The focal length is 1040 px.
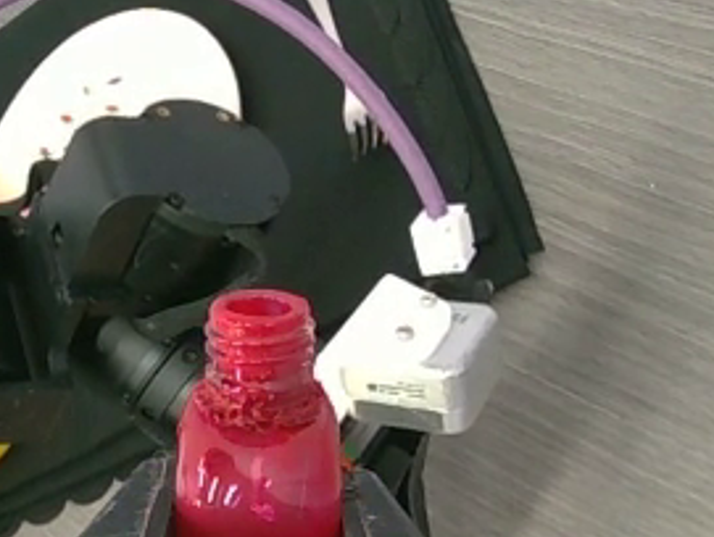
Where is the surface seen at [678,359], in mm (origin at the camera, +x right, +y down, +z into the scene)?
(141, 41, 464)

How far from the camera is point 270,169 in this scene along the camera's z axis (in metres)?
0.346

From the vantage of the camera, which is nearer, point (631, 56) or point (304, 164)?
point (631, 56)

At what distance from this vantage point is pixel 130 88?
66.3 cm

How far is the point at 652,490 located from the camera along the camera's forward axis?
0.449m

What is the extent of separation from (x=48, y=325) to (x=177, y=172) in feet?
0.249

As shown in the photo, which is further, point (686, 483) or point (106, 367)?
point (686, 483)

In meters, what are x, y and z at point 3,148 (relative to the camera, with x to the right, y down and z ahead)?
(-0.241, -0.082, 0.699)

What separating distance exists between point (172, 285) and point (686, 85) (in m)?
0.285

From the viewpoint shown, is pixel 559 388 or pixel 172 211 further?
pixel 559 388

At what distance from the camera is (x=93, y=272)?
33.1cm

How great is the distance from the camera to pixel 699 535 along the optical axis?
1.428ft

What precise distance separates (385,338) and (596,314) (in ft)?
0.638

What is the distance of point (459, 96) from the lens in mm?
553

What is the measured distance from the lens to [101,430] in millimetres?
586

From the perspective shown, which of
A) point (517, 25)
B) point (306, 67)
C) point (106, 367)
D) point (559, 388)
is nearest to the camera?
point (106, 367)

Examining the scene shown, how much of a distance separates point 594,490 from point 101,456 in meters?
0.280

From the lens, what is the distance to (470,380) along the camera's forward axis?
32.0cm

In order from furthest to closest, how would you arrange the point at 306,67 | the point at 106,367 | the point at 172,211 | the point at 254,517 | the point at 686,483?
the point at 306,67
the point at 686,483
the point at 106,367
the point at 172,211
the point at 254,517

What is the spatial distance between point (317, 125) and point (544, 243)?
0.501 feet

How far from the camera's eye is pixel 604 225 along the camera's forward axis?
1.643 feet

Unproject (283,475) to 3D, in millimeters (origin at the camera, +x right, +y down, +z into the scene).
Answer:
(-8, 23, 114)
